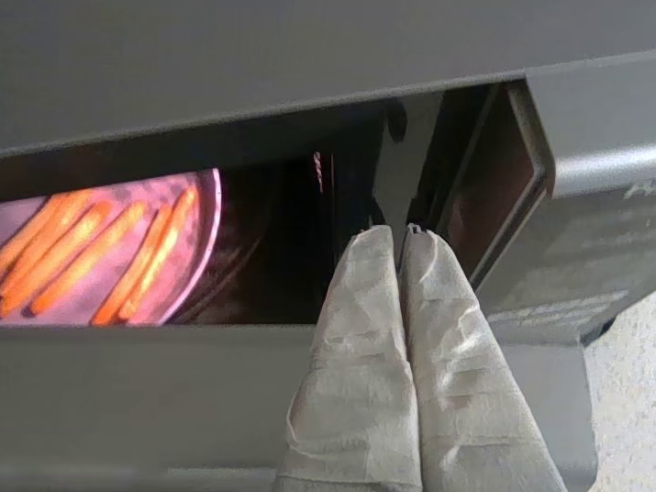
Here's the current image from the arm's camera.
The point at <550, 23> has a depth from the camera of 6.1 inches.
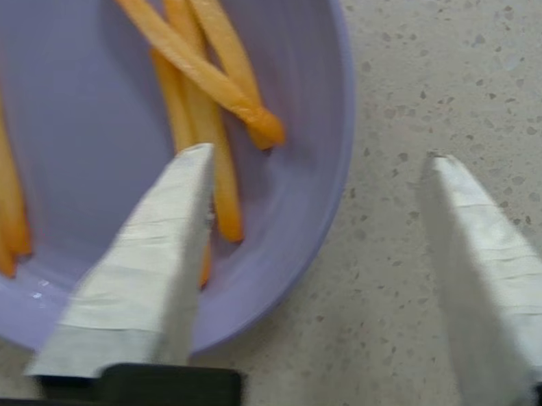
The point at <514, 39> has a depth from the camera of 5.6 inches.
